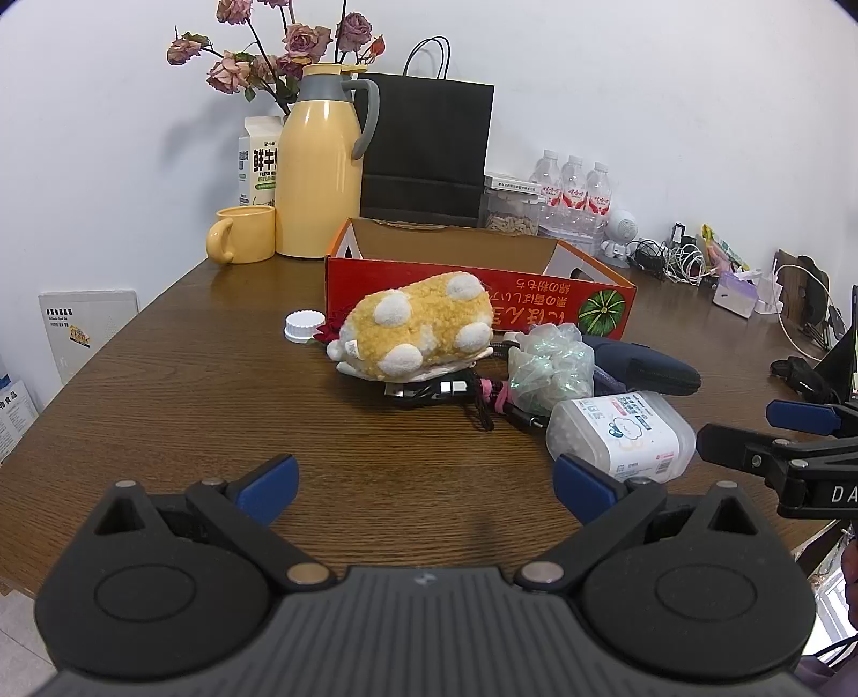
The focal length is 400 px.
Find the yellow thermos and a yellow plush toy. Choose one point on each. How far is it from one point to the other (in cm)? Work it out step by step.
Yellow thermos: at (319, 167), depth ~ 52.3 cm
Yellow plush toy: at (419, 327), depth ~ 24.0 cm
Offset across the image ~ 30.2 cm
Depth offset = 52.3 - 24.0 = 28.3 cm
Straight-line distance = sqrt(offset across the image**2 + depth offset**2) = sqrt(30.2**2 + 28.3**2) = 41.4 cm
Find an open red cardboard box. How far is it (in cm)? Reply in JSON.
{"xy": [536, 302], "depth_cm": 39.0}
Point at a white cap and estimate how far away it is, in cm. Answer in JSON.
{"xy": [303, 326], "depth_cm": 34.8}
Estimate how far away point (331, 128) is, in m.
0.505
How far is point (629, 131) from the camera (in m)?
0.749
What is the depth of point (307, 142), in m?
0.505
